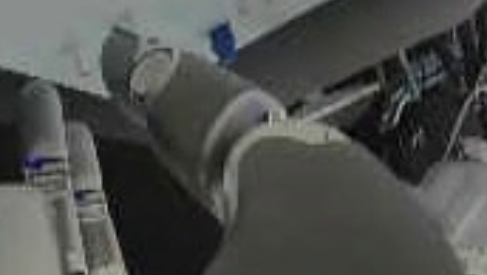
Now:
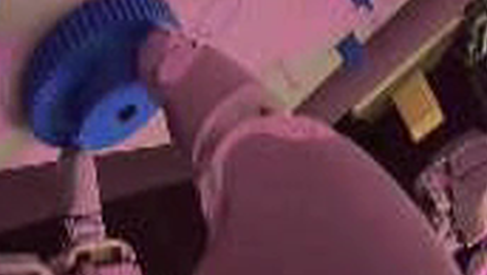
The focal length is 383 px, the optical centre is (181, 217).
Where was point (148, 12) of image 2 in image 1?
out of view
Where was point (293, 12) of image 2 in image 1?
out of view
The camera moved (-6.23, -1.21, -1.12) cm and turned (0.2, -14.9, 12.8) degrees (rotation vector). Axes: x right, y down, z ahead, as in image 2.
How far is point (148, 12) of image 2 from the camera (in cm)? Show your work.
Match in image 1: out of view, so can't triangulate
Depth by eye ≈ 11.1 cm
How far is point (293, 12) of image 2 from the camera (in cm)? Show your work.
Match in image 1: out of view, so can't triangulate
Depth by eye ≈ 19.0 cm
